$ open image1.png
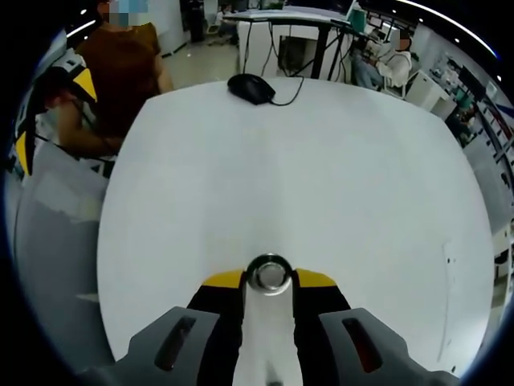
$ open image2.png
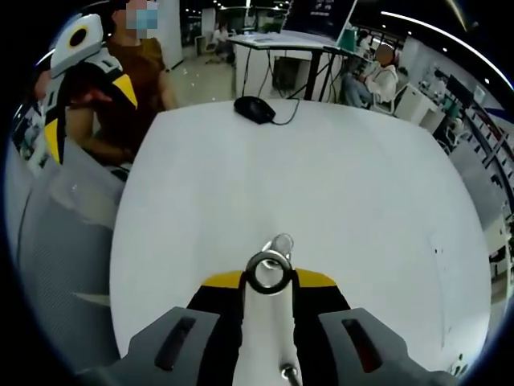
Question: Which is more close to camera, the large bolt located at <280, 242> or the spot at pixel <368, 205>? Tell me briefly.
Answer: The large bolt located at <280, 242>, by the look of it.

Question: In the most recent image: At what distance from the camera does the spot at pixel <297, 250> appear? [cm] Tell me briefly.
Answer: Its depth is about 20.8cm.

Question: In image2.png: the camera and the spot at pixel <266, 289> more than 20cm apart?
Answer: no

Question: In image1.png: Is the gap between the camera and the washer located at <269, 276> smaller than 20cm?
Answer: yes

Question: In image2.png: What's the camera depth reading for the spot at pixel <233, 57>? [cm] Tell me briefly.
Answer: About 291.7cm.

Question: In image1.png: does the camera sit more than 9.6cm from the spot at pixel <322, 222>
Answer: yes

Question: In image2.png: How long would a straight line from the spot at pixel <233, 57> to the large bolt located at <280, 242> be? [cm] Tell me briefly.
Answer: Estimated: 429.4cm.

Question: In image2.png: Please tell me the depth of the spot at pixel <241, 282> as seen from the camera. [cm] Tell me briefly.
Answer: The camera is 8.8cm from the spot at pixel <241, 282>.

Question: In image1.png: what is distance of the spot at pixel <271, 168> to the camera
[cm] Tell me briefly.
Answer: That's 21.9cm.

